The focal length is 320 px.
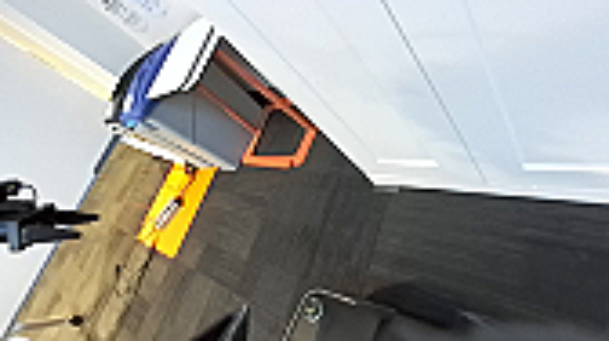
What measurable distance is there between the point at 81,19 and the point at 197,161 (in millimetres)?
972

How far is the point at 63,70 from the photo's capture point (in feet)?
6.18

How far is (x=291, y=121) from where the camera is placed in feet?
5.63

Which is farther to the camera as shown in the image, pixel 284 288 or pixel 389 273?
pixel 284 288

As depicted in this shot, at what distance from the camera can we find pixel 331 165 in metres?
1.44

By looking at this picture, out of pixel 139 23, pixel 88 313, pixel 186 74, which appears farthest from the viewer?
pixel 88 313

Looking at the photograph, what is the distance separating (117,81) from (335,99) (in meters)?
1.59

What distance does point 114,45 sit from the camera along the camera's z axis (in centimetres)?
182.0

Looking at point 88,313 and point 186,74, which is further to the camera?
point 88,313

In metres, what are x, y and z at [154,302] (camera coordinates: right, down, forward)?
(-0.802, 0.732, 1.781)

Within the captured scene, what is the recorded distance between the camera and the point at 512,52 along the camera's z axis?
1.619ft

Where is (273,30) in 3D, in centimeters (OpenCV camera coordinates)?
(-4.7, -29.8, 66.0)

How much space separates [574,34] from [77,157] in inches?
93.16

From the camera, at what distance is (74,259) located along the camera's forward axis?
2838 millimetres

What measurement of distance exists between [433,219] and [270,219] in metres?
0.75

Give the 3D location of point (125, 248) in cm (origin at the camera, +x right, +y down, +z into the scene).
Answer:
(-125.4, 55.1, 231.3)

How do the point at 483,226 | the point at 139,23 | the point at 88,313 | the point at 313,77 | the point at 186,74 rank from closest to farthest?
the point at 313,77
the point at 483,226
the point at 186,74
the point at 139,23
the point at 88,313

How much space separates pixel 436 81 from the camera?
620 mm

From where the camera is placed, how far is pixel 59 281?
111.23 inches

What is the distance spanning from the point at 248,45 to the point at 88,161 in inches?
71.09

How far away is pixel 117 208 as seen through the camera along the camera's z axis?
277.8cm

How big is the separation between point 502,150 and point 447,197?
1.081 ft

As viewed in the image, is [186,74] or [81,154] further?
[81,154]
